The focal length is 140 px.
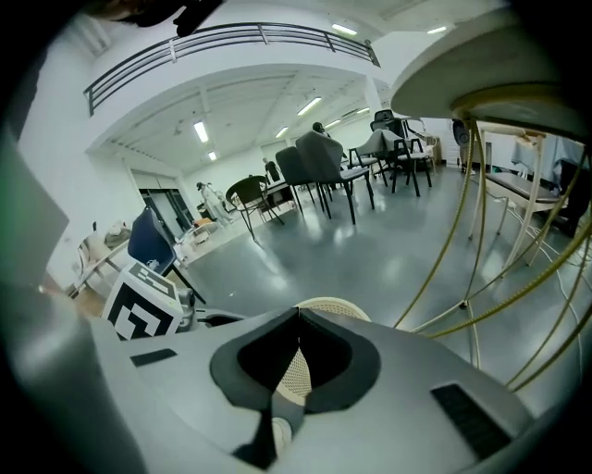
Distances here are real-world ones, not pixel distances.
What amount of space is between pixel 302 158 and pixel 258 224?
145.5 centimetres

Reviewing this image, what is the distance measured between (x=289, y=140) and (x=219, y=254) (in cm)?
554.6

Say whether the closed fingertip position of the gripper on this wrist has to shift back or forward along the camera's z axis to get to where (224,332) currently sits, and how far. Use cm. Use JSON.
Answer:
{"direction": "back", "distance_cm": 4.3}

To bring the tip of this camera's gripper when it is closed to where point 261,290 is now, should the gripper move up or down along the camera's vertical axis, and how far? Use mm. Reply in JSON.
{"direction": "down", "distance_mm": 317}

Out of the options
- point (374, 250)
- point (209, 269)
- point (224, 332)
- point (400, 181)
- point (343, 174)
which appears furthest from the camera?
point (400, 181)

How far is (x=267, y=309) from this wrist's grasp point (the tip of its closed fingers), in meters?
0.813

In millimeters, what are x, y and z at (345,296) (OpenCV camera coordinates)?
(251, 303, 692)

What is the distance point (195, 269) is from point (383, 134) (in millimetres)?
3114

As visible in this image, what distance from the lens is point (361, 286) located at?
0.707 meters

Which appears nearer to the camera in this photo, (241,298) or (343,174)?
(241,298)

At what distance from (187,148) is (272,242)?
15.408 ft

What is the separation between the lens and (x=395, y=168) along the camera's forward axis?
4.524 feet

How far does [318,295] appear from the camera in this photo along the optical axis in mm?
764

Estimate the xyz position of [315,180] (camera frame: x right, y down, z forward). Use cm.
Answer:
(16.9, -56.9, 127.4)

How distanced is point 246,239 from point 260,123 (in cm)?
445.6

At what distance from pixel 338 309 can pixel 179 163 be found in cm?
656.4

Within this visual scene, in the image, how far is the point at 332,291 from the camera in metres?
0.753

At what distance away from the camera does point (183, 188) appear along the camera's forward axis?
4.460 m

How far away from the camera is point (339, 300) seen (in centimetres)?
37.3

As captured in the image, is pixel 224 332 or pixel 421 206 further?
pixel 421 206

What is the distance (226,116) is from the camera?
271.5cm

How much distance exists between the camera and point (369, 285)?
69.1 centimetres

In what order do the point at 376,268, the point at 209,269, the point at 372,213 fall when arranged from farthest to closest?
the point at 209,269 → the point at 372,213 → the point at 376,268

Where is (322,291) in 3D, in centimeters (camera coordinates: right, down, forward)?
(14.0, 30.0, 77.9)

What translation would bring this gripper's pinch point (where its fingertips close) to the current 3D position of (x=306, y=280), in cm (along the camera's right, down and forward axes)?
(6.2, 21.8, 78.4)

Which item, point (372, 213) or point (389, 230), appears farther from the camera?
point (372, 213)

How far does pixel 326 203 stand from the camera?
57.23 inches
